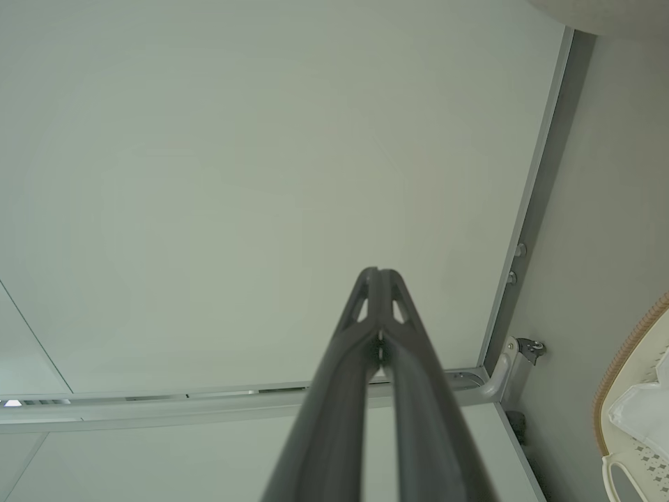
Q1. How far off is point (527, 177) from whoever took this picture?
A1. 26.8 inches

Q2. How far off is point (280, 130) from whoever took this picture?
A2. 25.3 inches

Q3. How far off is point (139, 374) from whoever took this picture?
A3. 37.1 inches

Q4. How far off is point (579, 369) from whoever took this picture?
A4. 25.3 inches

